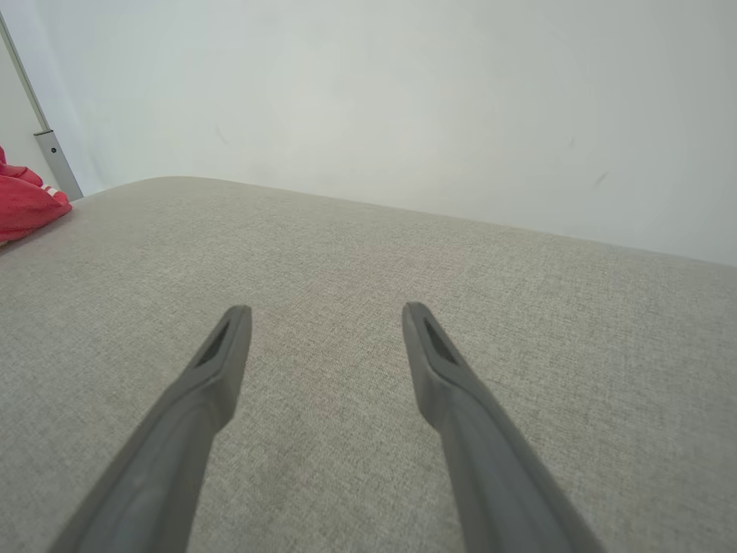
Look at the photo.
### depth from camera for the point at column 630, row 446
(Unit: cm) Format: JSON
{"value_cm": 13.0}

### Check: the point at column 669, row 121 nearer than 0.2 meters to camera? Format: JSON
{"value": false}

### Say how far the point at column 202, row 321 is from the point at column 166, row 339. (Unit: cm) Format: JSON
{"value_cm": 2.0}

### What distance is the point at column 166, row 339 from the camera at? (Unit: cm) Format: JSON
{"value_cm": 19.3}

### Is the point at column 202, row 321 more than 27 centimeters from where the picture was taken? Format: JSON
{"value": false}

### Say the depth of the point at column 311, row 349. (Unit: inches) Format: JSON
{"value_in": 7.1}

